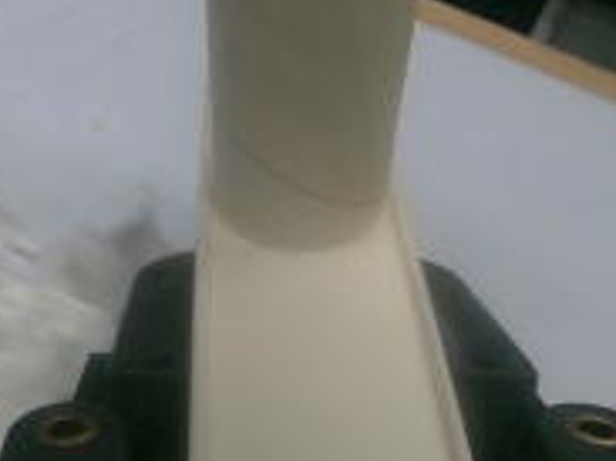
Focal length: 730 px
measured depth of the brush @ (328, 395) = 7.9 cm
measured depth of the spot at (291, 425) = 7.6 cm
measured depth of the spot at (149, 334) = 8.6 cm
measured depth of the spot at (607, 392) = 21.2 cm
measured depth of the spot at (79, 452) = 6.5 cm
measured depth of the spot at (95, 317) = 17.7 cm
